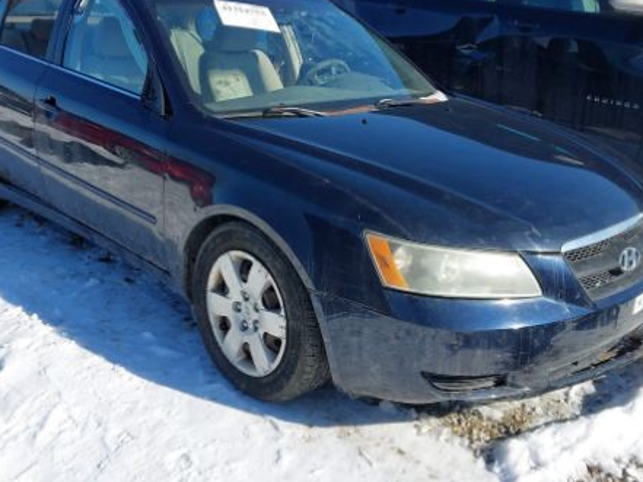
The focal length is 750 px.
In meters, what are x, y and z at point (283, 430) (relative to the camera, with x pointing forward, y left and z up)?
(2.74, 0.14, -0.68)

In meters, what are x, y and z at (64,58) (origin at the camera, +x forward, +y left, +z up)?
(3.74, 1.29, 0.92)

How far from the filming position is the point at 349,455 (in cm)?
263

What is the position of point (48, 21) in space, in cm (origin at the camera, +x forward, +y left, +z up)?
(395, 145, 117)

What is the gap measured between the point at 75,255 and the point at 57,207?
0.39m

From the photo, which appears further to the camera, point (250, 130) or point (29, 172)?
point (29, 172)

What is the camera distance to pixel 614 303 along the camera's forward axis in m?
2.56

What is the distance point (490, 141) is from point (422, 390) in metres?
1.14

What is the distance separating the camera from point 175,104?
3.05 metres

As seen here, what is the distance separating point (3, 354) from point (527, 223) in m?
2.19

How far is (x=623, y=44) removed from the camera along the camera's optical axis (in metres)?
4.60

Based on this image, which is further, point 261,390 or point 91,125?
point 91,125

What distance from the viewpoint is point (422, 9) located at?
5.62 metres

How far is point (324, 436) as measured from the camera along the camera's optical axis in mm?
2728

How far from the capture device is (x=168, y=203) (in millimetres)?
3054

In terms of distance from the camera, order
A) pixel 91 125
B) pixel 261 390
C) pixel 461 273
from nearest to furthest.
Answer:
pixel 461 273 < pixel 261 390 < pixel 91 125

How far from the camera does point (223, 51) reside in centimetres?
334

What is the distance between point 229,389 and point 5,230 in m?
2.28

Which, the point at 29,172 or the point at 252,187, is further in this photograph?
the point at 29,172

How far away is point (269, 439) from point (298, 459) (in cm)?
15

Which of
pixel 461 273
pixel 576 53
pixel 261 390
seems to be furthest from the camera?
pixel 576 53

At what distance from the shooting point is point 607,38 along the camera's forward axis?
15.3 feet

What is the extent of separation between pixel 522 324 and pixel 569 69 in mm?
2997
